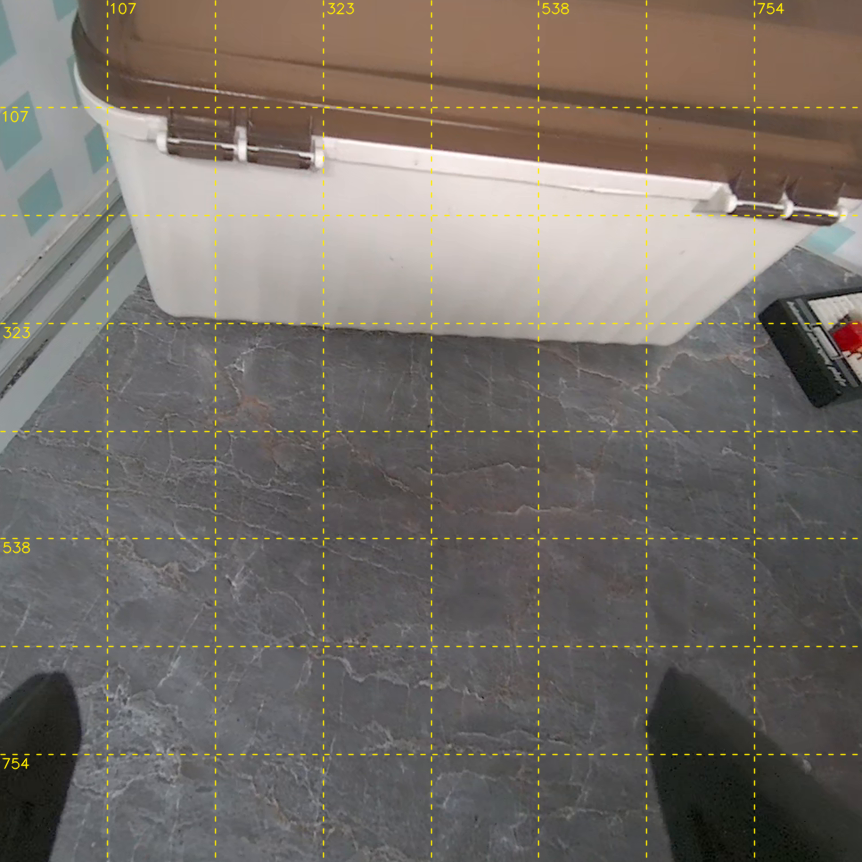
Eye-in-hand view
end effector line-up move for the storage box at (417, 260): right 2.8 centimeters / up 0.8 centimeters
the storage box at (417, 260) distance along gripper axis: 20.2 centimeters
